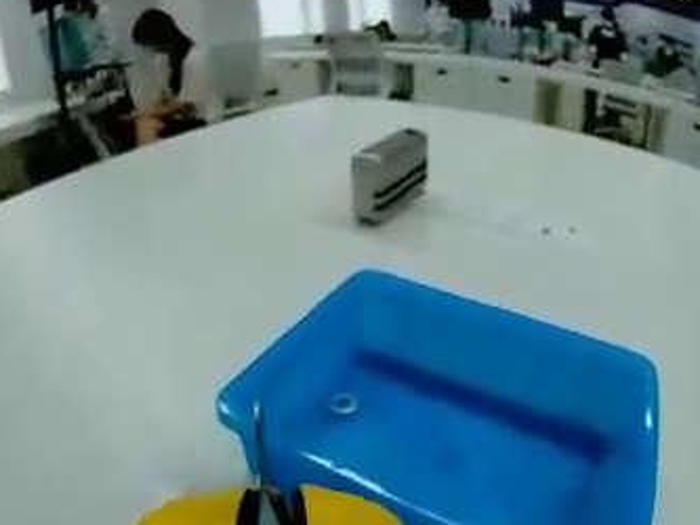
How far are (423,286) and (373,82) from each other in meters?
2.842

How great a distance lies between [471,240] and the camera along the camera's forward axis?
1.291 ft

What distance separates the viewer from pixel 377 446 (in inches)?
7.89

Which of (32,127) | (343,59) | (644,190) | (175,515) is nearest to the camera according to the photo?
(175,515)

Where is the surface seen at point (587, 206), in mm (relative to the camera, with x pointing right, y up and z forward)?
(285, 66, 474)

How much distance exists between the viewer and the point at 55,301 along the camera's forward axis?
0.989 feet

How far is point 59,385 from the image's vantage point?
0.728ft

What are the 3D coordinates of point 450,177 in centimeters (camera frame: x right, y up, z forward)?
(12.8, 10.5, 54.1)

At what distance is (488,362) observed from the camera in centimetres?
21.9

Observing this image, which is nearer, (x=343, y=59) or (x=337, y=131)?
(x=337, y=131)

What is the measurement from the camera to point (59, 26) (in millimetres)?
1307

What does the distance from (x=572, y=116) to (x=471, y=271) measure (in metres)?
4.215

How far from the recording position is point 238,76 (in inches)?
85.21

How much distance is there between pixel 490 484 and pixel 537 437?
0.039 m

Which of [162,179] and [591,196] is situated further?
[162,179]

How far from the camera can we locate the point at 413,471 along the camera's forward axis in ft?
0.618

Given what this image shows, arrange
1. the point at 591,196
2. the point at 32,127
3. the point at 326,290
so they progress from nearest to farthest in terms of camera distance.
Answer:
1. the point at 326,290
2. the point at 591,196
3. the point at 32,127

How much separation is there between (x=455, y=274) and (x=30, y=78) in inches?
175.06

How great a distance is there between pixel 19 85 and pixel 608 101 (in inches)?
227.25

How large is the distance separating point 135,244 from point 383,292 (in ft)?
0.878

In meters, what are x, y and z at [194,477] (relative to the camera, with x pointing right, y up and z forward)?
(-0.069, -0.101, 0.180)

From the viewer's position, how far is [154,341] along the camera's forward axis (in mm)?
266

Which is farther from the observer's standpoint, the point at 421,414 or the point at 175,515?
the point at 421,414
